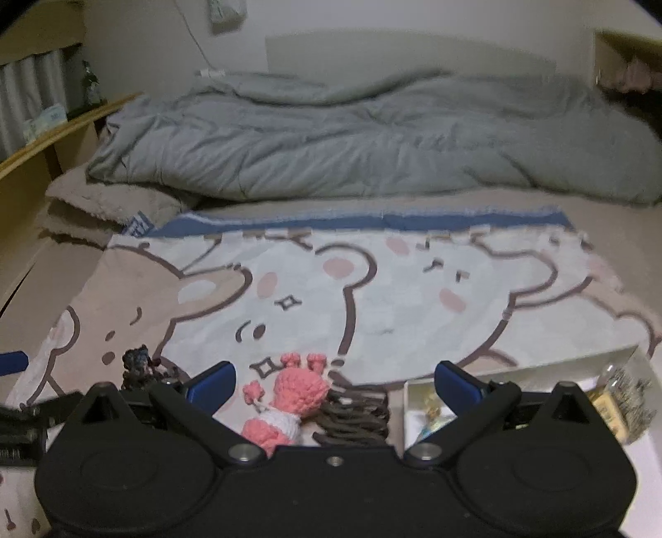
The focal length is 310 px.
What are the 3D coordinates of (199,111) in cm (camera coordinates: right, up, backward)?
(-37.7, 48.2, -67.9)

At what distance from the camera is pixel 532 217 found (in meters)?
0.530

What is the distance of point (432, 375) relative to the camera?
314mm

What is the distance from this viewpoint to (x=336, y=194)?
2.133 feet

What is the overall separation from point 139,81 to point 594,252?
159.0cm

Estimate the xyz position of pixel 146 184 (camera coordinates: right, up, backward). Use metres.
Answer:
(-0.449, 0.242, -0.595)

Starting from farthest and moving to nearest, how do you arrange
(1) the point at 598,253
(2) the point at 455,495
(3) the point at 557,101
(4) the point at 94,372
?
(3) the point at 557,101
(1) the point at 598,253
(4) the point at 94,372
(2) the point at 455,495

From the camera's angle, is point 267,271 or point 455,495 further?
point 267,271

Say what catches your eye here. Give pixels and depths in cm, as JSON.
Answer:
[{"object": "white divided tray", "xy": [538, 373], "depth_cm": 25.6}, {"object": "pink toy", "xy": [298, 393], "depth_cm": 26.8}]

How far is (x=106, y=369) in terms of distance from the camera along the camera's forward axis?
32.9 cm

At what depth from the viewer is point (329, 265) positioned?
0.452 meters

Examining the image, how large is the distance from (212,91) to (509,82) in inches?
37.10

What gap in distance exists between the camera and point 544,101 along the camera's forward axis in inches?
28.15

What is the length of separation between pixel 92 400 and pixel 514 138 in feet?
2.817

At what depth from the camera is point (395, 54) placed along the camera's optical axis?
2.800 feet

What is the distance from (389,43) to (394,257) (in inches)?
35.57

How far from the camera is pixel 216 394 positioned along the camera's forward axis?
0.342 feet

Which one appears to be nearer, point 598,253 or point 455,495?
point 455,495
